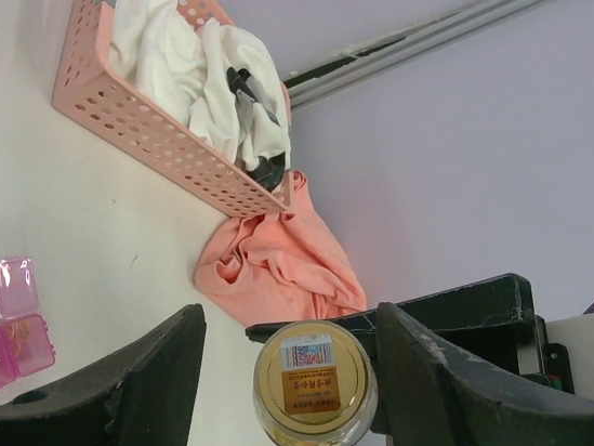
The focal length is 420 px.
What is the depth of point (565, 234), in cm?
61.0
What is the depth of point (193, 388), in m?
0.133
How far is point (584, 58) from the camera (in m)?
0.633
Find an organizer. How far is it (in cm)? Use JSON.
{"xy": [90, 94], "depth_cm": 34.7}
